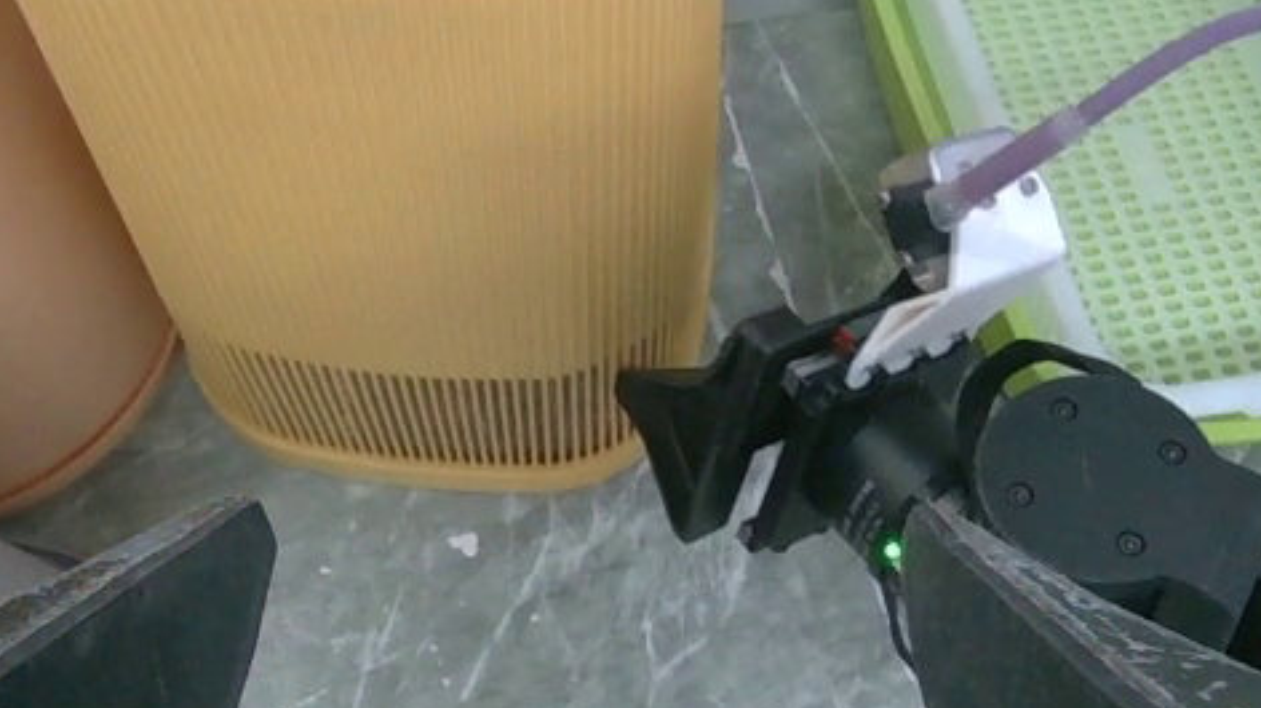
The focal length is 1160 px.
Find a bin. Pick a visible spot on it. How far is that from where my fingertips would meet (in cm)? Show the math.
Where the fingertips would meet: pixel (580, 525), depth ≈ 14.9 cm
Bin: pixel (356, 62), depth ≈ 31.1 cm
Forward = object depth − fingertip depth = 31.1 − 14.9 = 16.2 cm
Right of the fingertips ≈ -6.7 cm
Down from the fingertips ≈ -10.6 cm
Distance = √(forward² + right² + down²) = √(16.2² + (-6.7)² + (-10.6)²) = 20.5 cm
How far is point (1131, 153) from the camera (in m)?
0.617
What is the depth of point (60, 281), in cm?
42.4
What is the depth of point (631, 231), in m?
0.395
